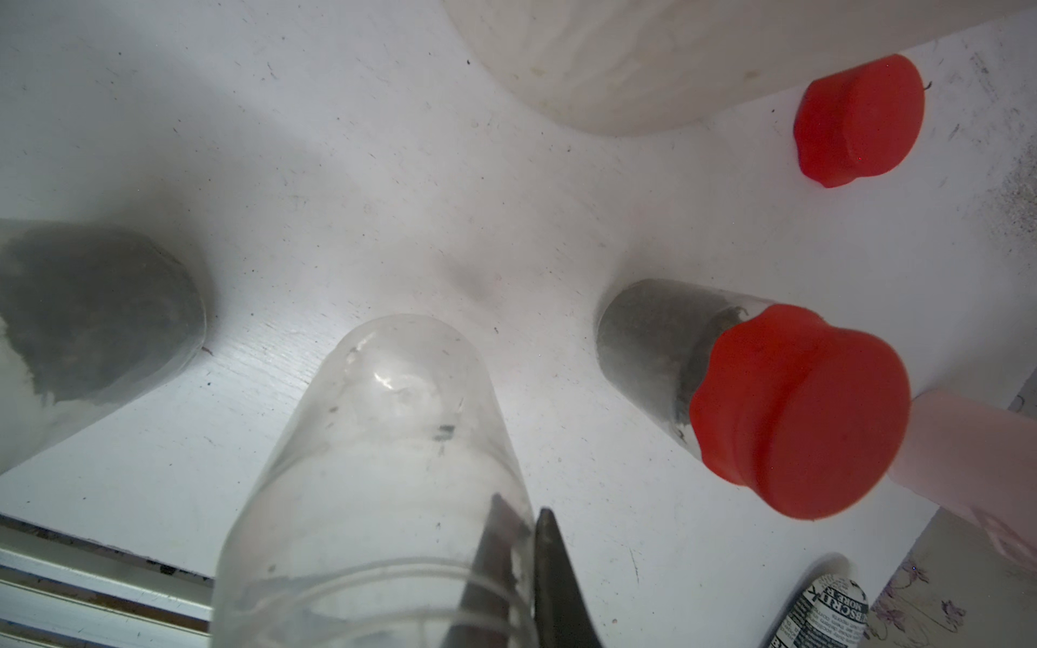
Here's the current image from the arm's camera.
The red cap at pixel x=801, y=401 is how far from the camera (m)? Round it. 0.11 metres.
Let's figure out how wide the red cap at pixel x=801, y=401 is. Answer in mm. 70 millimetres.
